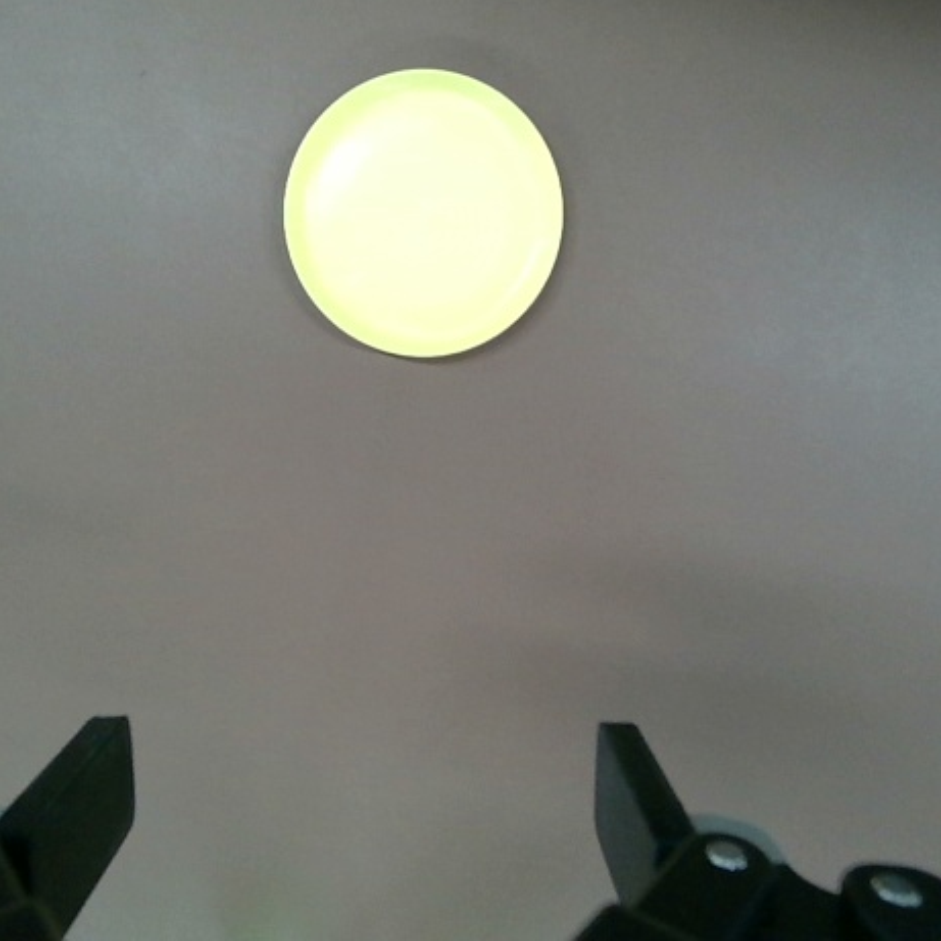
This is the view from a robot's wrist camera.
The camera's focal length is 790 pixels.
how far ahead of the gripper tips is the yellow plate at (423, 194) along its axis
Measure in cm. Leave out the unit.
39.1
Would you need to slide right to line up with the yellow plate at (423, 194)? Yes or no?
Yes.
